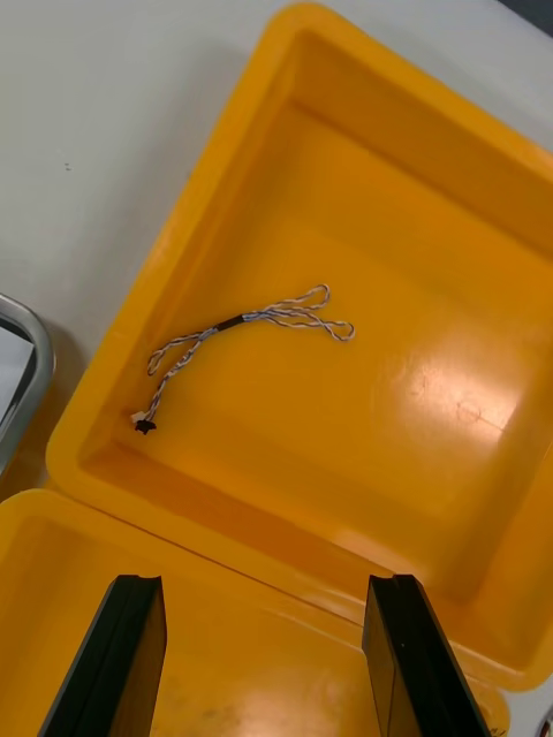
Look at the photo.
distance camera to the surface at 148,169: 307 mm
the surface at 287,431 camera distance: 325 mm
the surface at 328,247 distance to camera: 321 mm
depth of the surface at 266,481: 326 mm
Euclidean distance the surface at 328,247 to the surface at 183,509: 200 mm
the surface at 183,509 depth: 268 mm
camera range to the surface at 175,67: 305 mm
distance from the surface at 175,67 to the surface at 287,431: 261 mm
